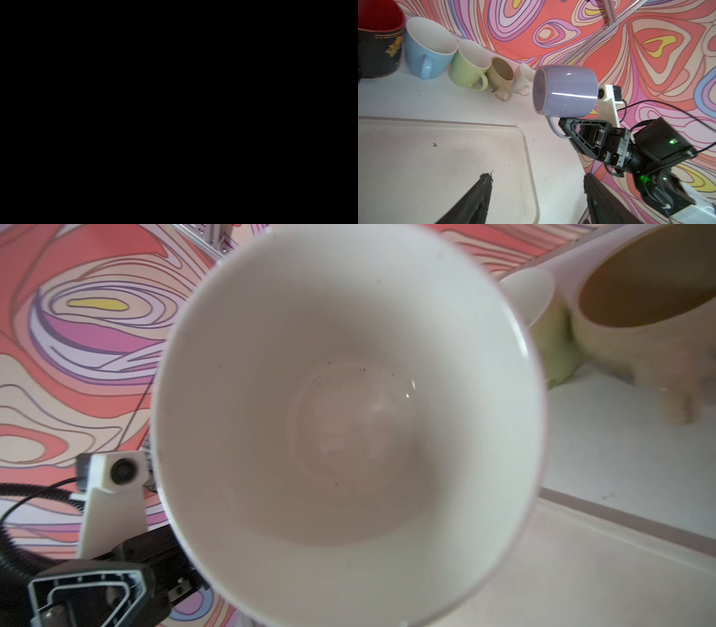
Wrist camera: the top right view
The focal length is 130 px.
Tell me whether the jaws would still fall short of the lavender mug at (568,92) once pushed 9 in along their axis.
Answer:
no
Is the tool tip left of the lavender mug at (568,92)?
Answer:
yes
